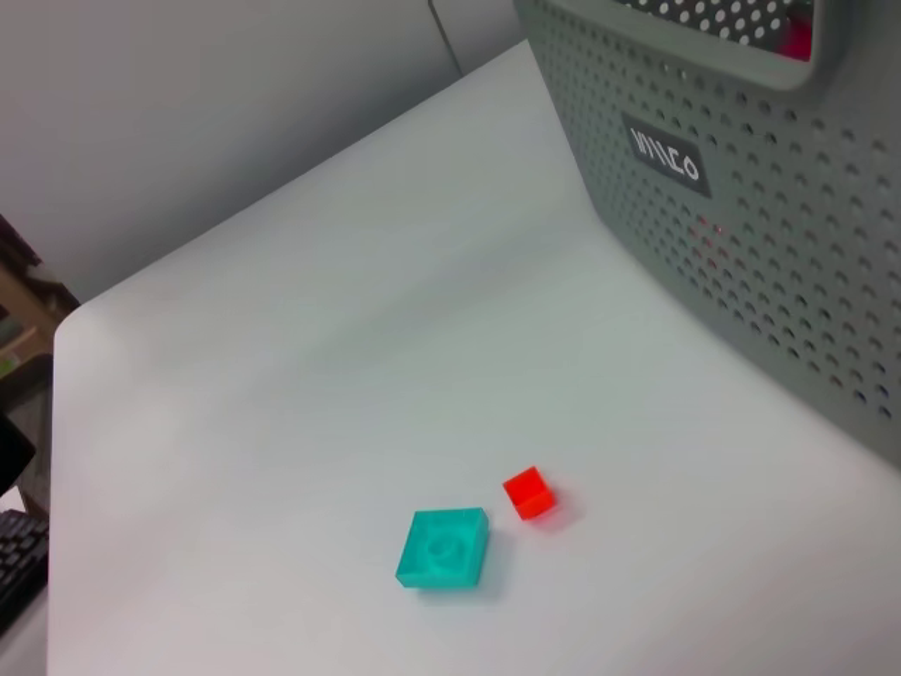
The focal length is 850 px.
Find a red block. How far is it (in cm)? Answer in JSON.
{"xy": [531, 490], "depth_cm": 34.0}
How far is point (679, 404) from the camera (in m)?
0.35
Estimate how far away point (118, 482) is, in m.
0.48
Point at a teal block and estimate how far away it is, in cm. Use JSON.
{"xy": [446, 547], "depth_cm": 33.8}
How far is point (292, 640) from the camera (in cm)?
34.9
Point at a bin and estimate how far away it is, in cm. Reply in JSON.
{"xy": [760, 211], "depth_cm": 26.6}
